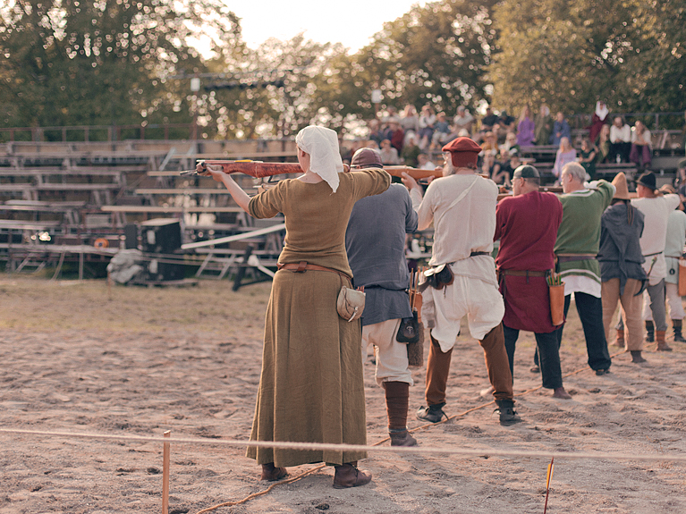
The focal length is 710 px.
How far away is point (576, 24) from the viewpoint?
2165 centimetres

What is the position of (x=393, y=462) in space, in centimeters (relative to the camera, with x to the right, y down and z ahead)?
(29, 118, 406)

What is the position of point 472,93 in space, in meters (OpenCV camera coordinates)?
(6.03, -7.61, 32.85)

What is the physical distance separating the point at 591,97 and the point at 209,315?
14.7 meters

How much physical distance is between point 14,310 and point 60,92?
2113 cm

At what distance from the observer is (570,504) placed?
333 centimetres

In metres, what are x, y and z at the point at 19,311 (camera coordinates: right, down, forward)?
(-4.91, 0.83, 10.71)

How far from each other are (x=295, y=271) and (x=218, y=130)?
113 ft

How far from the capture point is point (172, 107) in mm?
33276

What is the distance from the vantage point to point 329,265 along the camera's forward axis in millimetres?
3633

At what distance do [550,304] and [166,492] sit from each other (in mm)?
3298

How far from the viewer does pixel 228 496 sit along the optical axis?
11.2 feet

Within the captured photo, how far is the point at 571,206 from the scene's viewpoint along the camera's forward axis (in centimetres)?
586

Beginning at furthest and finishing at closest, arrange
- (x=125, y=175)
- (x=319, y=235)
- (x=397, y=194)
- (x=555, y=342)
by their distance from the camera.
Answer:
(x=125, y=175), (x=555, y=342), (x=397, y=194), (x=319, y=235)

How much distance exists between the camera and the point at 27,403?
532 centimetres

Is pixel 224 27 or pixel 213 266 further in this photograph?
pixel 224 27

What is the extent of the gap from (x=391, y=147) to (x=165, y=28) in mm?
18399

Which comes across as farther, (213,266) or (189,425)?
(213,266)

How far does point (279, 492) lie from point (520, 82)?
794 inches

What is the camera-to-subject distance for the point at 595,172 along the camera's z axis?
14800 mm

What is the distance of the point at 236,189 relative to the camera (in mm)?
3646

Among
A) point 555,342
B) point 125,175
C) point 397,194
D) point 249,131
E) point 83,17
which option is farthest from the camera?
point 249,131

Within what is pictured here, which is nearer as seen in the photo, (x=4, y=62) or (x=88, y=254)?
(x=88, y=254)
